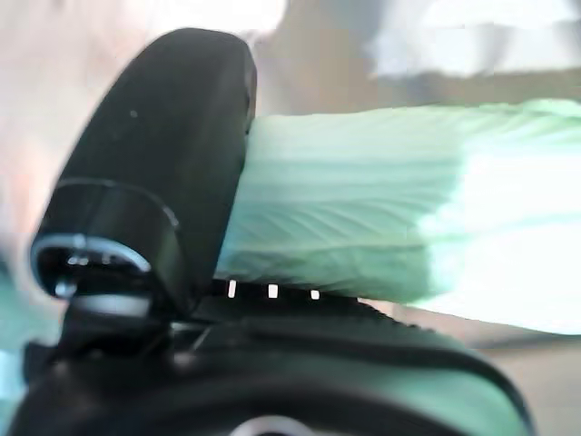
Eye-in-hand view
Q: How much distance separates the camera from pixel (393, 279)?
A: 0.081 m
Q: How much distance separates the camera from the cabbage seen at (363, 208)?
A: 0.082 m
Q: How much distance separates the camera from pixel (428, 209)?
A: 0.081 m
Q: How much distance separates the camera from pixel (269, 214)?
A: 0.081 m
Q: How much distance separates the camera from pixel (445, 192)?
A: 0.081 m
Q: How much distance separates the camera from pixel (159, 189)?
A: 0.051 m
